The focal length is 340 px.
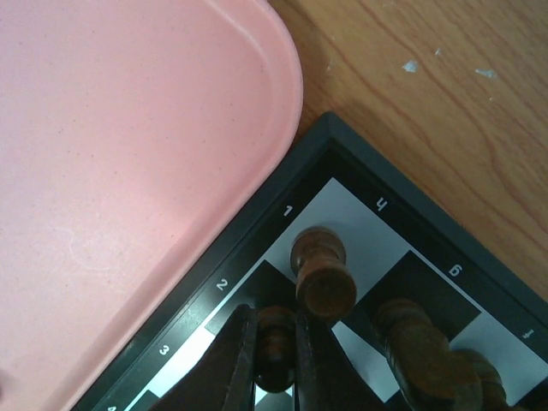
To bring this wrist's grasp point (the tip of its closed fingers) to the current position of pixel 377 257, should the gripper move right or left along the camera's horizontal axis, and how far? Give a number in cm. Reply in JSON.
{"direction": "right", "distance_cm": 3.1}

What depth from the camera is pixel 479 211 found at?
11.6 centimetres

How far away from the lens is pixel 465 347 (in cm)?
10.7

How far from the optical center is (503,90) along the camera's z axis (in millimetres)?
109

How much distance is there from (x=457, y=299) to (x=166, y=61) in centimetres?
12.0

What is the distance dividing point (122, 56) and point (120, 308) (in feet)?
0.292

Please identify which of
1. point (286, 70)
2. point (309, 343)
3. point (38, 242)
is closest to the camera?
point (309, 343)

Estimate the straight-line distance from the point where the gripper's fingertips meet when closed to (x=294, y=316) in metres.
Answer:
0.006

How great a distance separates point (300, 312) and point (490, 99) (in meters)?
0.093

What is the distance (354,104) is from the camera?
112 millimetres

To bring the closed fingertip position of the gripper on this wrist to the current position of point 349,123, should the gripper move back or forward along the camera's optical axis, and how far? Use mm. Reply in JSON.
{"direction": "forward", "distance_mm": 17}

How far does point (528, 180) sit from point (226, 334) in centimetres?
11.2

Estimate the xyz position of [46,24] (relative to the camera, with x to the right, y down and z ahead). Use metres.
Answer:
(-0.074, -0.059, 0.108)

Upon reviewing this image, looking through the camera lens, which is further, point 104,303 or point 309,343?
point 104,303

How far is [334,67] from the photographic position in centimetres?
11.0

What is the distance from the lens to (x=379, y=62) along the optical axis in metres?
0.109

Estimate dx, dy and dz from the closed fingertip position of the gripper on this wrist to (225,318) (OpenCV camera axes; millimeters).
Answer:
(-17, 3, 14)

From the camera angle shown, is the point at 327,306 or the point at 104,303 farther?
the point at 104,303

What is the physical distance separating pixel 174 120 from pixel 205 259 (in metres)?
0.048

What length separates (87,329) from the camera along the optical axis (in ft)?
0.414

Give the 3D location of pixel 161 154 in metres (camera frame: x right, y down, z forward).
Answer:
(-0.039, -0.017, 0.114)

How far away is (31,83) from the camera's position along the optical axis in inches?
4.40

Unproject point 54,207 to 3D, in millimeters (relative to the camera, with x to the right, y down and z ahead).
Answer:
(-79, 1, 119)

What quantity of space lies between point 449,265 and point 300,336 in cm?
5.7

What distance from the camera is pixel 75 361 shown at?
12.9 cm

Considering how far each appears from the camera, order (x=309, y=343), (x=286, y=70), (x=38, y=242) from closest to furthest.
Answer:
(x=309, y=343) < (x=286, y=70) < (x=38, y=242)

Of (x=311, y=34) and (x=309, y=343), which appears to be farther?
(x=311, y=34)
